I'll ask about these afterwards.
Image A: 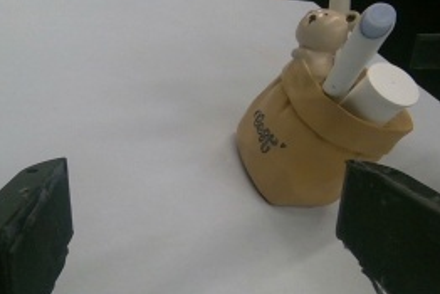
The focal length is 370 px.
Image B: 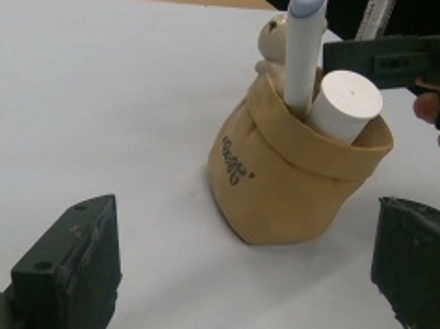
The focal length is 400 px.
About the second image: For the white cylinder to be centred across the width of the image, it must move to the left.
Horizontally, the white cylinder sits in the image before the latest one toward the right.
